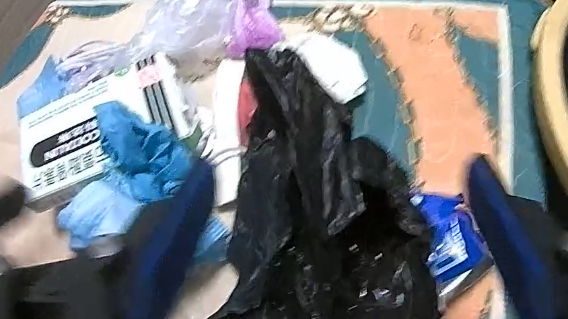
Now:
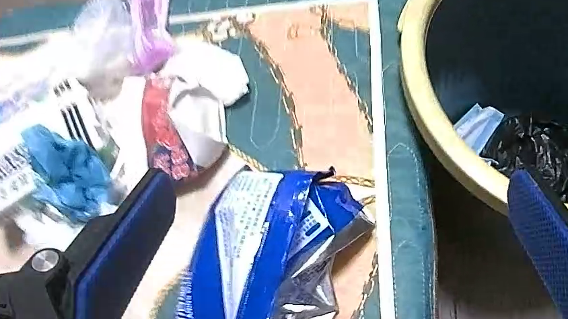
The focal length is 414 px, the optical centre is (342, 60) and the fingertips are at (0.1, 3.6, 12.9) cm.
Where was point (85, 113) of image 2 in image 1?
[171, 94]
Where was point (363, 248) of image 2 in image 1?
[479, 283]
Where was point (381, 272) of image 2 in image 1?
[493, 310]
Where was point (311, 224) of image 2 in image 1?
[443, 257]
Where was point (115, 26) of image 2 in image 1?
[213, 1]
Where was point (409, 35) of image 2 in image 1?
[547, 53]
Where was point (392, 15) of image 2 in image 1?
[523, 28]
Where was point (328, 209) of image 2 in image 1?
[466, 242]
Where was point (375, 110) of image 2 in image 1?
[504, 130]
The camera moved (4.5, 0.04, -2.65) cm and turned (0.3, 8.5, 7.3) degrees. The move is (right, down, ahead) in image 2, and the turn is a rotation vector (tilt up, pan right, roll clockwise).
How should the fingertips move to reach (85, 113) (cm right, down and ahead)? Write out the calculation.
Same point in image 1: (171, 94)
Lens distortion: too large to triangulate
Estimated depth ≈ 25.3 cm
Right of the camera ≈ -18.4 cm
Down from the camera ≈ 3.8 cm
From the fingertips = (right, down, depth) - fingertips = (-18.4, 3.8, 25.3) - (0.1, 3.6, 12.9) = (-18.5, 0.2, 12.4) cm
Between the fingers? no
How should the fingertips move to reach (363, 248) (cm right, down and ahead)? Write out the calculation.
Same point in image 1: (479, 283)
Lens distortion: too large to triangulate
Estimated depth ≈ 22.0 cm
Right of the camera ≈ 1.2 cm
Down from the camera ≈ 10.9 cm
From the fingertips = (right, down, depth) - fingertips = (1.2, 10.9, 22.0) - (0.1, 3.6, 12.9) = (1.1, 7.3, 9.1) cm
Between the fingers? no
